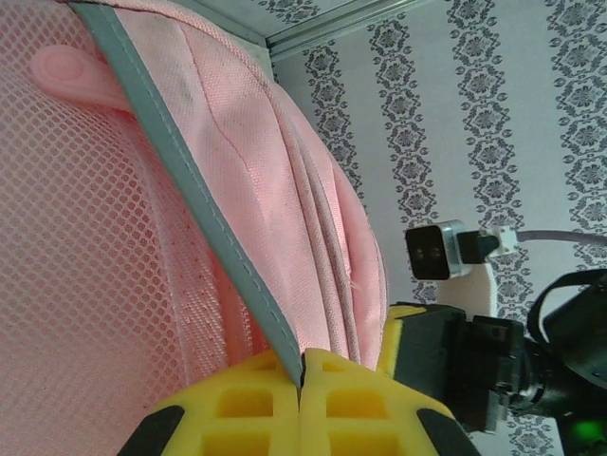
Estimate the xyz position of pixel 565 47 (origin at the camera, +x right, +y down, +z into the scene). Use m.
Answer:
(0.407, -0.277, 0.559)

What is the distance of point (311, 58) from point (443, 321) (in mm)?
640

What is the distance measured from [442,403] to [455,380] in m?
0.017

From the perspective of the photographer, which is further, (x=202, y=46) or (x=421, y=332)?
(x=421, y=332)

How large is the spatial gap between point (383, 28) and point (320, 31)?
118 mm

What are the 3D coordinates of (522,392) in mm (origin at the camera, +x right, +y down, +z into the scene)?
(149, 107, 244)

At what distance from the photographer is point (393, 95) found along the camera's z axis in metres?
0.682

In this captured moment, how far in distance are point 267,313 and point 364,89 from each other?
700 millimetres

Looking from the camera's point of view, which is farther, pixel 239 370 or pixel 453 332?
pixel 453 332

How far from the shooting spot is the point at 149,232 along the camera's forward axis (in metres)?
0.105

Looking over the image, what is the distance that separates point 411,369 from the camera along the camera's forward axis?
0.222m

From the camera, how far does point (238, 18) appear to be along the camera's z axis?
0.617 m

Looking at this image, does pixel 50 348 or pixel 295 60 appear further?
pixel 295 60

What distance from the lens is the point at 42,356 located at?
9.5 cm

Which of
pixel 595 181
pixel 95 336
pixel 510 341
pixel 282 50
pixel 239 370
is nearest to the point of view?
pixel 239 370

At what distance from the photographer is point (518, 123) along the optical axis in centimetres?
60.5

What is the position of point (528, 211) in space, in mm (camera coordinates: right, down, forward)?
(389, -33, 622)

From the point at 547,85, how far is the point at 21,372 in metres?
0.719

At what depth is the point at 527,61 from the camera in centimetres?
58.3

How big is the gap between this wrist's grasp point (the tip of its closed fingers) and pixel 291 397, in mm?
27

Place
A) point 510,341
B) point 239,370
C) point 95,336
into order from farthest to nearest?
1. point 510,341
2. point 95,336
3. point 239,370

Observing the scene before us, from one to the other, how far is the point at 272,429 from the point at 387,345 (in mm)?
174

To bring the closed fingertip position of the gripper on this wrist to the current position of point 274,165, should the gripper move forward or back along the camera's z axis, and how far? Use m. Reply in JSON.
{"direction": "forward", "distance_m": 0.028}

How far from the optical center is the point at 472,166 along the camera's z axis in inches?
25.48

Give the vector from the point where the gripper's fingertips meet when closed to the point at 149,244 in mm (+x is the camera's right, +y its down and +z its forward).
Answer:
(-43, -30, 12)

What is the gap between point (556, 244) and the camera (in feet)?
2.012

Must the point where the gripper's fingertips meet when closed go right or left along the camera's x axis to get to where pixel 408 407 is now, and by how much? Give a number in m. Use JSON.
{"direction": "right", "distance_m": 0.018}
